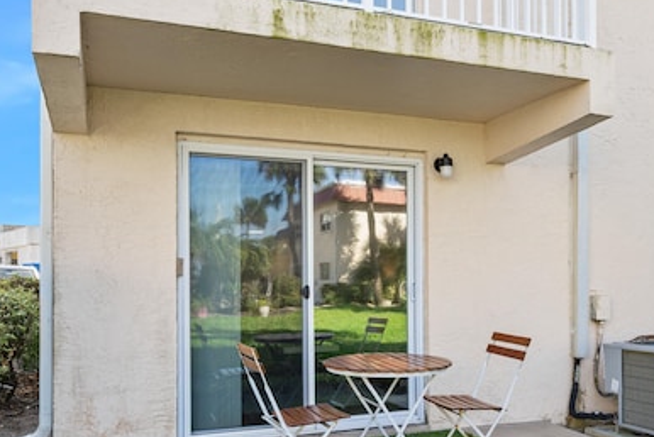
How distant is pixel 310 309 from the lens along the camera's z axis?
17.3 ft

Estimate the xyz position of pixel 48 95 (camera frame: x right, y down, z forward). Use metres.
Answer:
(-1.63, -0.71, 3.98)

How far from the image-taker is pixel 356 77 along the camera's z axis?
4573mm

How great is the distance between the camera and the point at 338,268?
5.42 metres

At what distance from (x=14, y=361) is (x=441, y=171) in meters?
4.71

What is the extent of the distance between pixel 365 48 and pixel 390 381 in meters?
2.85

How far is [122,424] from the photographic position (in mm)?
4672

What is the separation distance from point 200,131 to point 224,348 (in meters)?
1.70

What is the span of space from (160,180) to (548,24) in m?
3.68

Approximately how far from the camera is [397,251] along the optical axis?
5.61 metres

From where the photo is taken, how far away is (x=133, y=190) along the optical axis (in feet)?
15.8

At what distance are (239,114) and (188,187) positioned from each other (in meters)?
0.69

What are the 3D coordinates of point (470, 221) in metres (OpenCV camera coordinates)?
(1.28, 0.03, 5.62)

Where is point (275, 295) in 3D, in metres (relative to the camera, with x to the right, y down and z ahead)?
(-0.42, 0.64, 5.24)

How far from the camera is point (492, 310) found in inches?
220

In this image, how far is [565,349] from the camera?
578cm

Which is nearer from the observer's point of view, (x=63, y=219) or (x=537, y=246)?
(x=63, y=219)

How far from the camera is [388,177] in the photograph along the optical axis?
565 centimetres

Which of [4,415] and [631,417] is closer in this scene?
[631,417]

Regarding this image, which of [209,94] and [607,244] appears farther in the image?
[607,244]

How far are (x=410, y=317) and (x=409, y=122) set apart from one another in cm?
169
